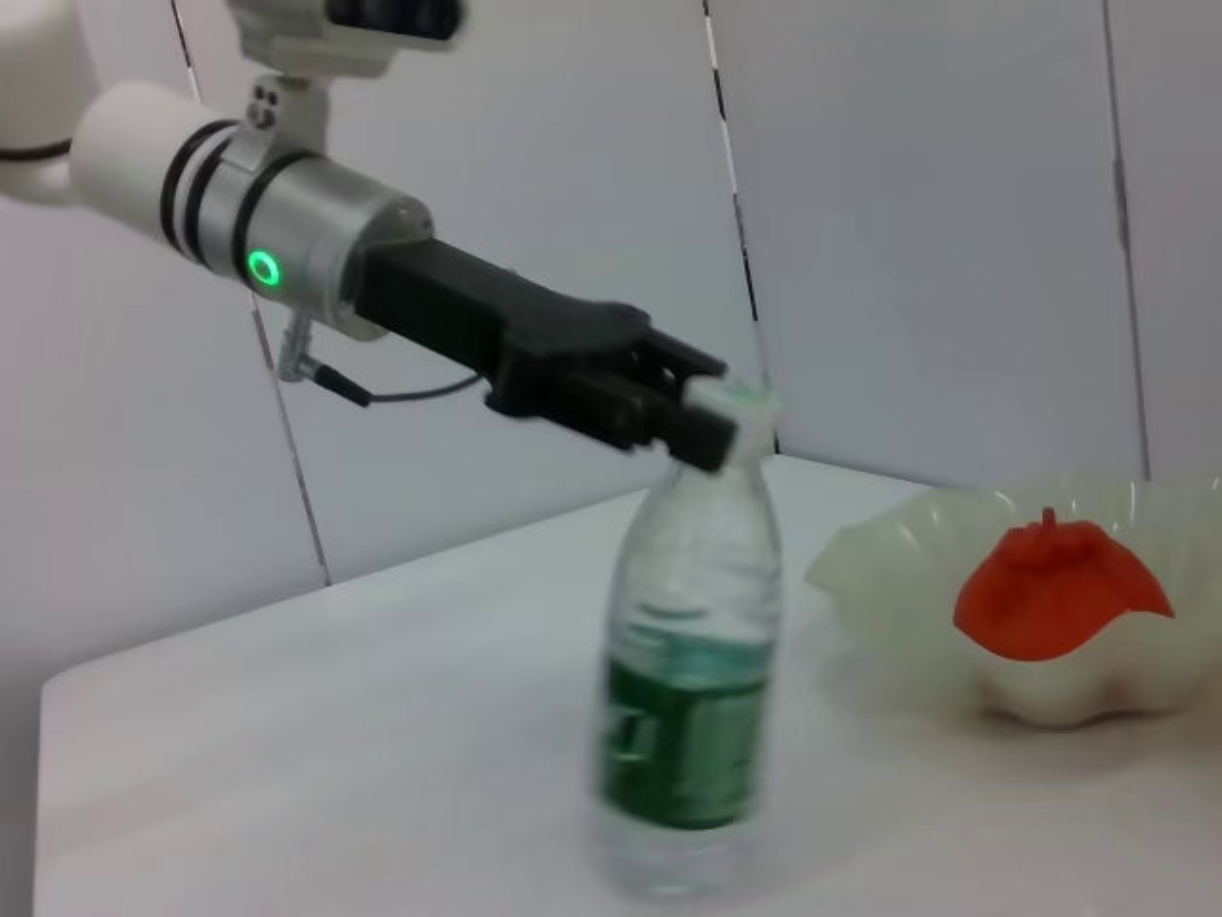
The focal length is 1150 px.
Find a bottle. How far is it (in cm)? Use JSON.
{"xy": [694, 629], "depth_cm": 38.9}
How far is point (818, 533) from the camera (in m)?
0.781
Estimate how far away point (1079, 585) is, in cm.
48.9
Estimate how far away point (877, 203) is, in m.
0.812
